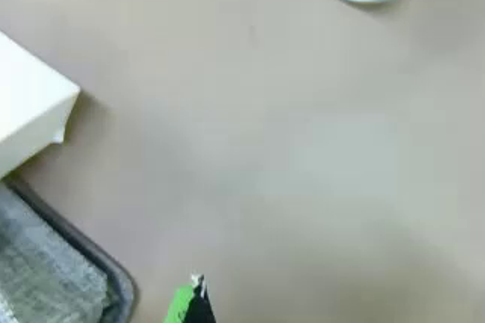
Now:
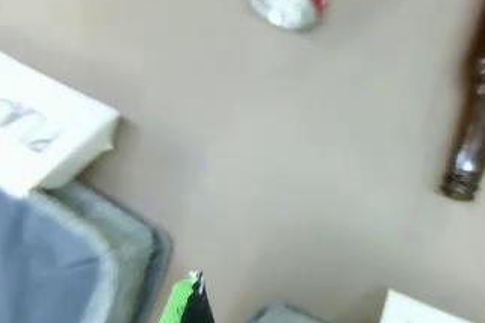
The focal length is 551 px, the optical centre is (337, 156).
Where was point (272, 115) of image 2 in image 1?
[311, 126]
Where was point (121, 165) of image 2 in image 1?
[76, 165]
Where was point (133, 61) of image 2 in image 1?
[117, 17]
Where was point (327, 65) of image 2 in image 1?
[399, 65]
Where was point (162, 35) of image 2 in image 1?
out of view
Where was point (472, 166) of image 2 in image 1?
out of view
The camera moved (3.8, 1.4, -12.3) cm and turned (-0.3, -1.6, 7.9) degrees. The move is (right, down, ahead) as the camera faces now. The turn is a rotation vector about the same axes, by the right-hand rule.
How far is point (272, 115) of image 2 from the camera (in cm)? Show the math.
Same point in image 1: (311, 126)
Lens distortion: small
With the camera's turn undone = (311, 126) rotated by (0.3, 1.6, -7.9) degrees = (322, 126)
Parallax in x = 322 − 272 = 50 px
Pixels from centre = 322 − 337 = -15 px
Depth = (focal length × move right − pixels from centre × move ahead) / parallax = (551 × 3.8 − (-15) × (-12.3)) / 50 = (2093.8 − 184.5) / 50 = 1909.3 / 50 = 38.2 cm
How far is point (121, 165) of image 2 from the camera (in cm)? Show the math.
Same point in image 1: (76, 165)
Lens distortion: too large to triangulate
Depth ≈ 36.7 cm
